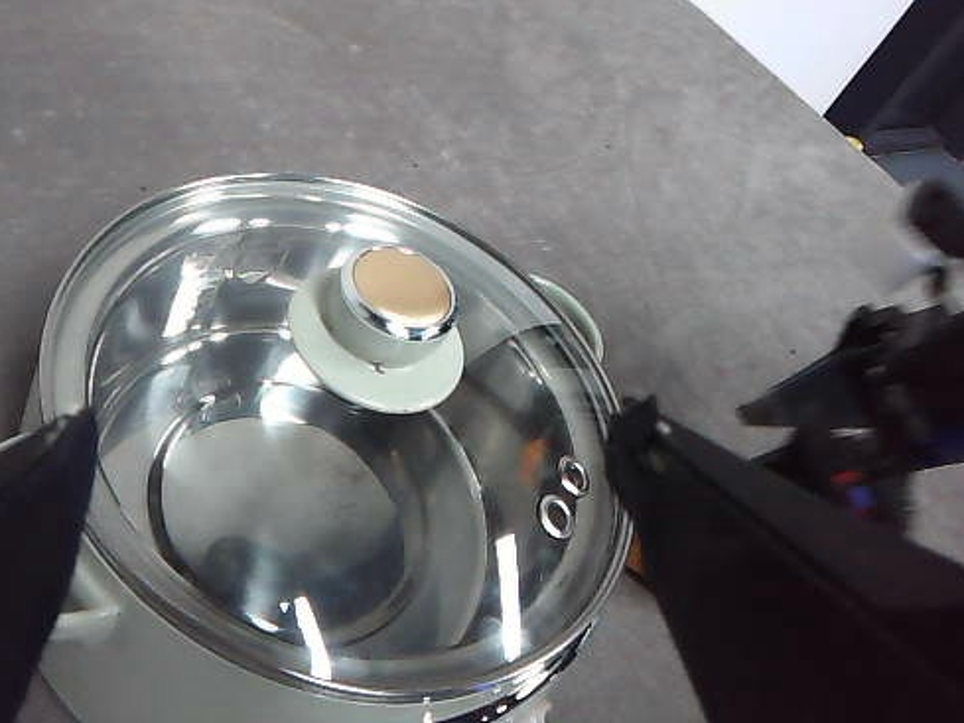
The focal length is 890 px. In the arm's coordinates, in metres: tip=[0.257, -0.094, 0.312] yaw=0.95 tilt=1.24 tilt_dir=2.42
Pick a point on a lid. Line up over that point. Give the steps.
Lid: at (351, 487)
Spot straight below the gripper: below the picture
Gap right in the picture ≈ 0.080 m
Gap up in the picture ≈ 0.191 m
Picture right, in the arm's axes = (cos(yaw), sin(yaw)) = (cos(0.95), sin(0.95)) = (0.582, 0.813)
Picture up, in the arm's axes = (-sin(yaw), cos(yaw)) = (-0.813, 0.582)
Move = gap right × picture right + gap up × picture up = 0.080 × (0.582, 0.813) + 0.191 × (-0.813, 0.582) = (-0.109, 0.176) m
New position = tip + move = (0.257, -0.094) + (-0.109, 0.176) = (0.148, 0.082) m
Length of the move = √((-0.109)² + 0.176²) = 0.207 m
Lined up before moving (within 0.02 m)? 0.207 ≥ 0.02, so no
